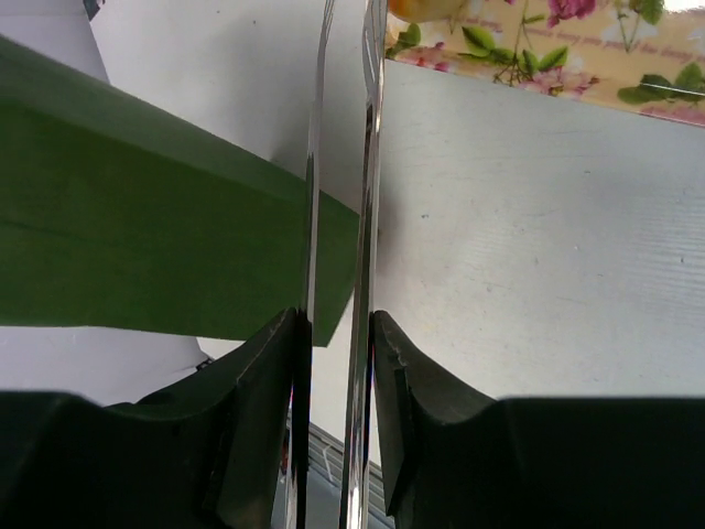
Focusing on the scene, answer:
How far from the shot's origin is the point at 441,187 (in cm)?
33.2

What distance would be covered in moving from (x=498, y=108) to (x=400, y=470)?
0.263 meters

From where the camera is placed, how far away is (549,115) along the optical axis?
25.5 centimetres

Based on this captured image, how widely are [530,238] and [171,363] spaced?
0.888m

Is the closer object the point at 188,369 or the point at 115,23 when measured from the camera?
the point at 115,23

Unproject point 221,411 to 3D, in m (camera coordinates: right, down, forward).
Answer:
(-0.020, 0.022, 0.067)

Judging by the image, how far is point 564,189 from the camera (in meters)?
0.264

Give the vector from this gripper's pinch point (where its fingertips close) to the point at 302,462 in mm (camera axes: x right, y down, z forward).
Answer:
(-8, 39, -24)

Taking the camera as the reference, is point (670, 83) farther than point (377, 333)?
Yes

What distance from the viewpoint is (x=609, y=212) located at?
25.0 centimetres

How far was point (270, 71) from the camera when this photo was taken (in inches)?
16.94

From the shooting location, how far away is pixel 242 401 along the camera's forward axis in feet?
0.253

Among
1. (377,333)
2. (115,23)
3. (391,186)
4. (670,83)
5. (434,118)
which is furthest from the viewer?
(115,23)

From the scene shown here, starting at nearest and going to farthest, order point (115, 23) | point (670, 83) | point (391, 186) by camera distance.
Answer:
1. point (670, 83)
2. point (391, 186)
3. point (115, 23)

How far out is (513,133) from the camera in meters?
0.275

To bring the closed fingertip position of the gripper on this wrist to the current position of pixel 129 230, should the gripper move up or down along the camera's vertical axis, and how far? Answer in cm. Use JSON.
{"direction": "up", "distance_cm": 3.8}

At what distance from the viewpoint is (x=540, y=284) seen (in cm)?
30.0

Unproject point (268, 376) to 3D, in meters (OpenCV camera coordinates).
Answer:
(-0.019, 0.024, 0.098)

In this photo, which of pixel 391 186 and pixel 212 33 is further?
pixel 212 33

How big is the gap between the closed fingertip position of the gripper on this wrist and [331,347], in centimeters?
40.2

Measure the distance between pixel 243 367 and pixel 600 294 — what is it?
254 millimetres

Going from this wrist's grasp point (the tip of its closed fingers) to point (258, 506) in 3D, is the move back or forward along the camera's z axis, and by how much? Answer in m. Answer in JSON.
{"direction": "back", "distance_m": 0.060}

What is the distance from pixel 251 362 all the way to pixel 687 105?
0.230 metres

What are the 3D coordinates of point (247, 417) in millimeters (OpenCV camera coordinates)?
(-19, 27, 79)

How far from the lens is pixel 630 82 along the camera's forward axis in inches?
8.58

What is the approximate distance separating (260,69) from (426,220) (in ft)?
0.796

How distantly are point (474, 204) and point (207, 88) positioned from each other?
0.386 m
